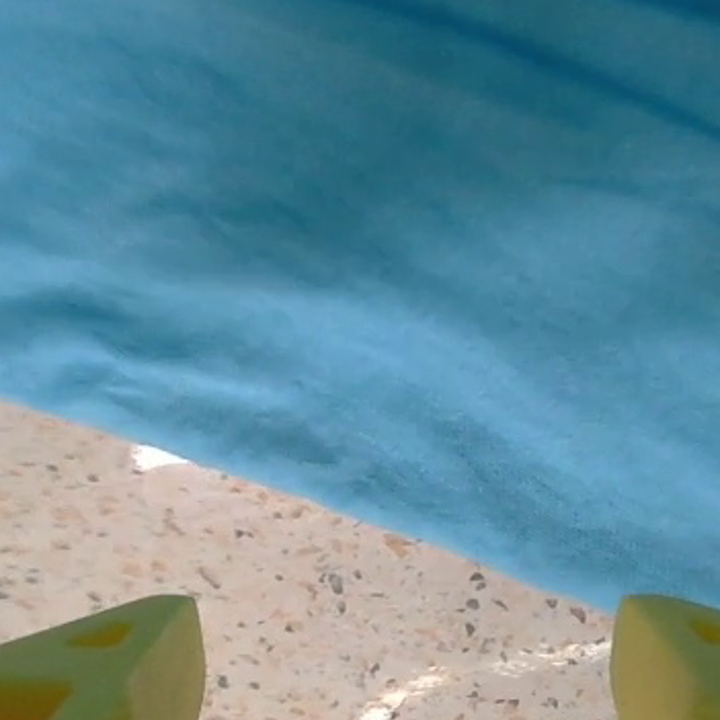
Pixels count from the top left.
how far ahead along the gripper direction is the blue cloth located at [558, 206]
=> 2.0 in
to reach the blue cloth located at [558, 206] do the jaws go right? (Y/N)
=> Y
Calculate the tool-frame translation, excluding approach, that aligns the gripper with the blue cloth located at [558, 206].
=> 0.9 in right, 1.4 in up
